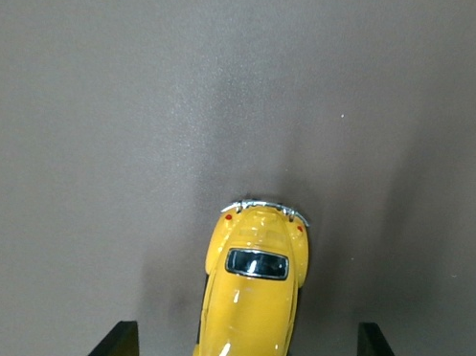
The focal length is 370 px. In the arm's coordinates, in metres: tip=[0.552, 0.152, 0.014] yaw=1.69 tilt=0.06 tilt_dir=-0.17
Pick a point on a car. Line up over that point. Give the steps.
Car: pixel (252, 312)
Spot straight below the gripper: (249, 331)
Error right in the picture ≈ 0.003 m
Error up in the picture ≈ 0.014 m
Picture right, in the arm's axes = (cos(yaw), sin(yaw)) = (cos(1.69), sin(1.69)) = (-0.119, 0.993)
Picture up, in the arm's axes = (-sin(yaw), cos(yaw)) = (-0.993, -0.119)
Move = error right × picture right + error up × picture up = 0.003 × (-0.119, 0.993) + 0.014 × (-0.993, -0.119) = (-0.014, 0.001) m
Target = tip + move = (0.552, 0.152) + (-0.014, 0.001) = (0.538, 0.153) m
Distance to move = √((-0.014)² + 0.001²) = 0.014 m
Lined up to begin with (within 0.02 m)? 0.014 < 0.02, so yes
